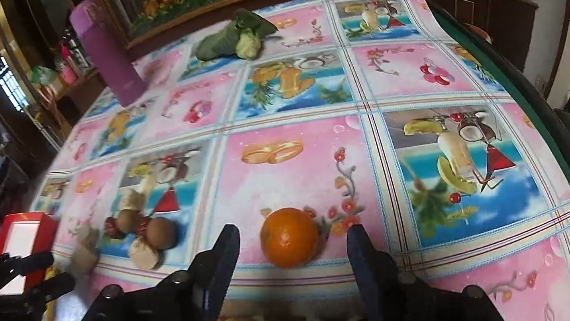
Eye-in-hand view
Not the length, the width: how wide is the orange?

That'd be about 0.032 m.

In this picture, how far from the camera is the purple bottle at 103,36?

Estimated at 0.273 m.

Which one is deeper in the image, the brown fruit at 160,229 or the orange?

It's the brown fruit.

